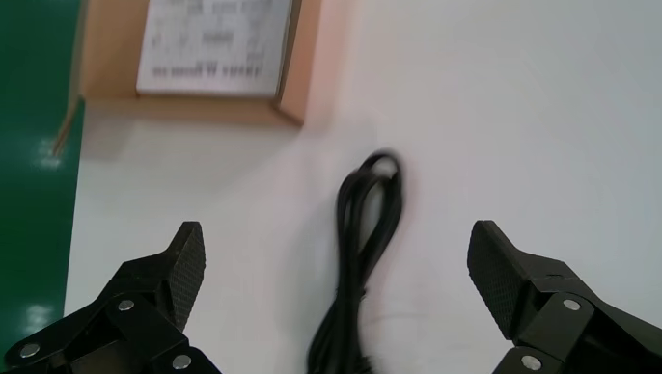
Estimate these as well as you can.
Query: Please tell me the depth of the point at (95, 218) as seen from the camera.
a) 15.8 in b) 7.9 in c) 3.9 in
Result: a
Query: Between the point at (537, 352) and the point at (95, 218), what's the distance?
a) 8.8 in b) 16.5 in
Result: b
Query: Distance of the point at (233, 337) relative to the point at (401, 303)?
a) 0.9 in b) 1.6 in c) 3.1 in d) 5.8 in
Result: d
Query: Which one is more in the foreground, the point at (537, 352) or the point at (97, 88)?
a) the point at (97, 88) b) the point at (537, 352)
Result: b
